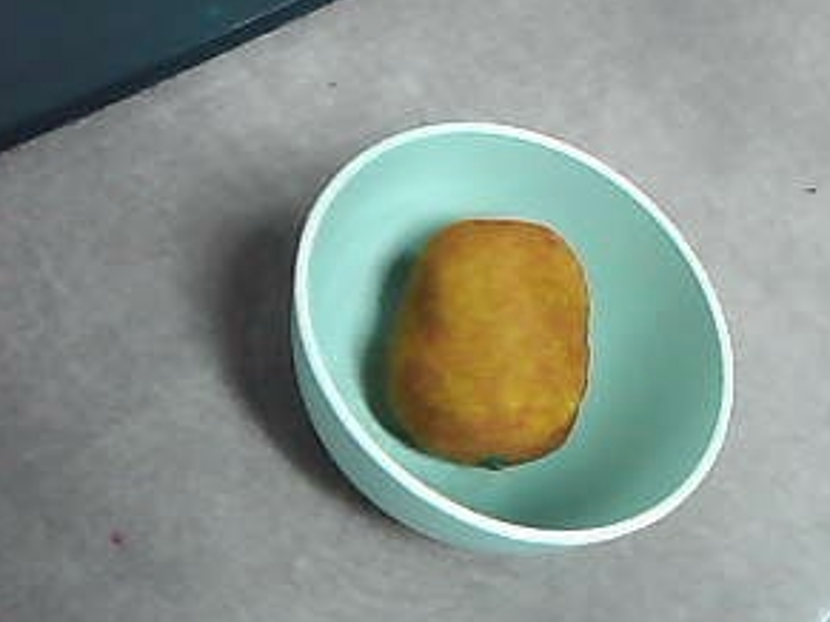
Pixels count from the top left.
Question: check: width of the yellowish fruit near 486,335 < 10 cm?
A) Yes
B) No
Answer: A

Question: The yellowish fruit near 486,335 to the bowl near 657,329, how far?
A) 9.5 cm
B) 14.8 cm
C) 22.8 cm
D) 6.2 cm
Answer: D

